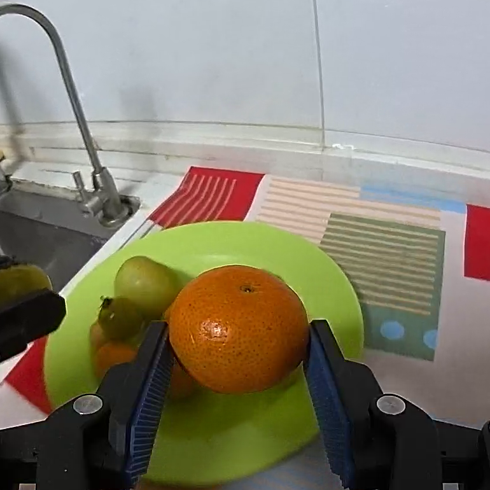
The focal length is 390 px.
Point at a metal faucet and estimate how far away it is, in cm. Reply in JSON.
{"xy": [103, 202], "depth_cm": 41.1}
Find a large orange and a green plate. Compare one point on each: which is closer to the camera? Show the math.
Large orange: at (237, 322), depth: about 10.1 cm
Green plate: at (212, 437), depth: about 19.8 cm
Compare the depths: 10.1 < 19.8
Closer to the camera: large orange
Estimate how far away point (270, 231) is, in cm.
32.3
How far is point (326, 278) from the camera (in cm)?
27.5
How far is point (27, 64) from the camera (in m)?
0.484
